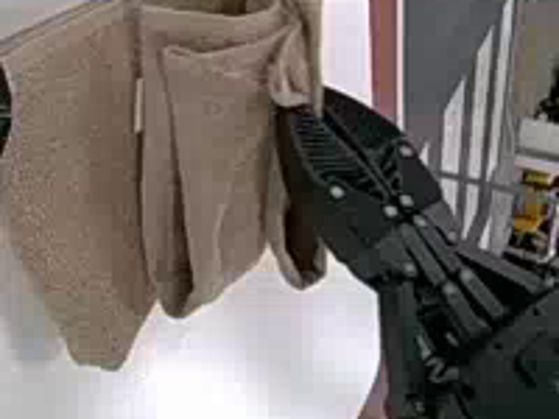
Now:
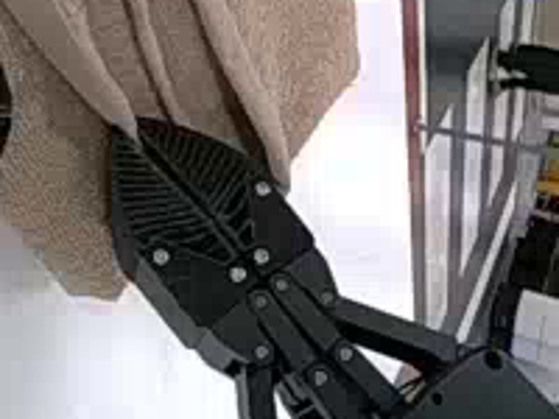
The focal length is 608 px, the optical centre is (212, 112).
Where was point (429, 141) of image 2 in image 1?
hidden
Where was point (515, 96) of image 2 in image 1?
[490, 137]
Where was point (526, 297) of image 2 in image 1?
hidden
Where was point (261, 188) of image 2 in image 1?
moved
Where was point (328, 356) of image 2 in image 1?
moved
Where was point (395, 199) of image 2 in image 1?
hidden
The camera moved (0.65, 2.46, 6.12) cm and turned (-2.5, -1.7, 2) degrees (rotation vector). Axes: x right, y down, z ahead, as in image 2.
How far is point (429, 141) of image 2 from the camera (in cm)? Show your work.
Match in image 1: hidden, so can't triangulate
Estimated depth ≈ 376.1 cm
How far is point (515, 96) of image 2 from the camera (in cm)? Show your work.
Match in image 1: (490, 137)
Lens distortion: small
Without the rotation = (490, 137) rotated by (2.5, 1.7, -2) degrees = (512, 100)
Shift in y = 100 - 96 = 4 px, too small to triangulate
Estimated depth ≈ 599.5 cm
